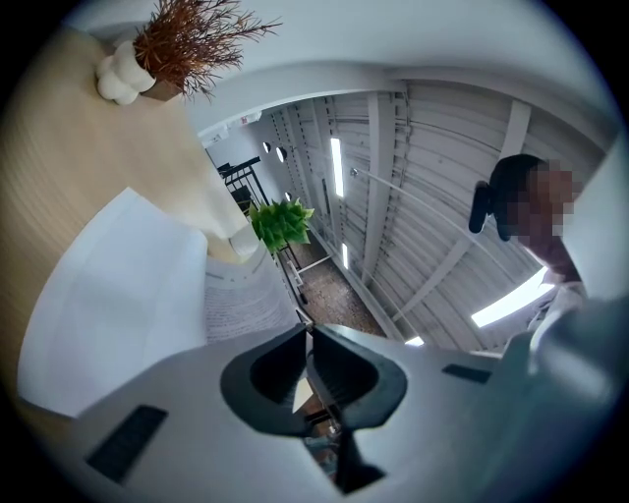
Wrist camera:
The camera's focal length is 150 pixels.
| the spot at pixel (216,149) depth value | 3.65 m |
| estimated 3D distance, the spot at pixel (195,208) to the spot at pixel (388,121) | 2.40 m |
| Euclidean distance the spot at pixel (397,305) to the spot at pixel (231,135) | 7.06 m |
